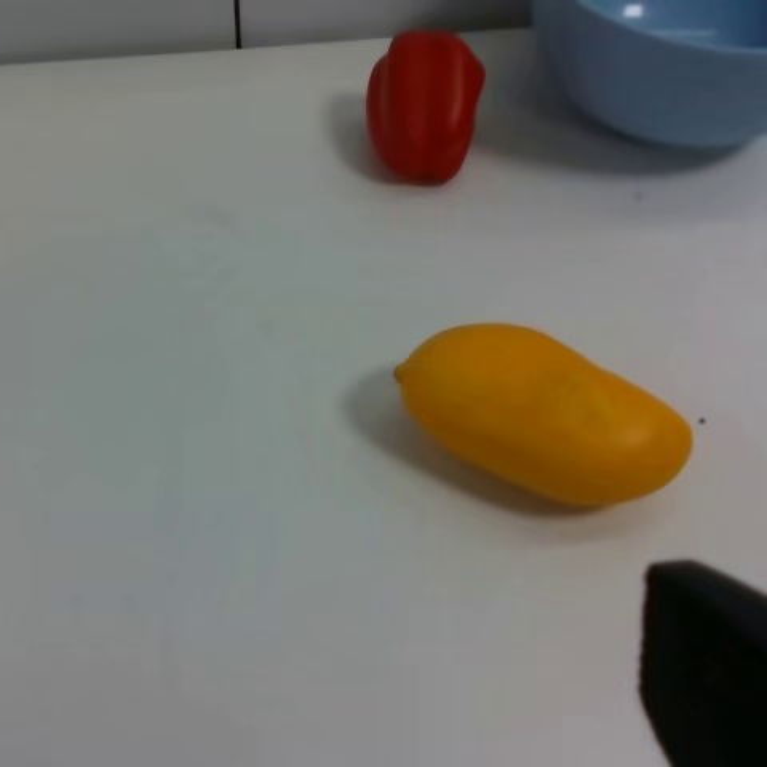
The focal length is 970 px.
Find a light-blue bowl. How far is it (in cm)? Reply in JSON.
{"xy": [663, 66], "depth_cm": 49.8}
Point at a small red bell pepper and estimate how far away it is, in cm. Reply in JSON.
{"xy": [427, 104], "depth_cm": 53.3}
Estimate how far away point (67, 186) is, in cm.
56.2
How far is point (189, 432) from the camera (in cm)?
44.0
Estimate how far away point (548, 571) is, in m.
0.393
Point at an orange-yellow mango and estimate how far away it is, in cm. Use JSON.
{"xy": [544, 413], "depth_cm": 37.0}
